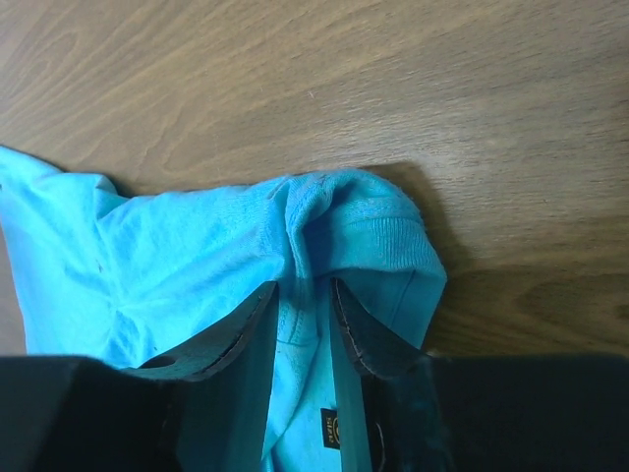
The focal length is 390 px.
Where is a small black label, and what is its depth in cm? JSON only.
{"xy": [328, 415], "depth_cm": 16.8}
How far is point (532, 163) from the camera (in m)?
0.104
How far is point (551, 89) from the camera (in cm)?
9.8
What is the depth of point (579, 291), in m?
0.103
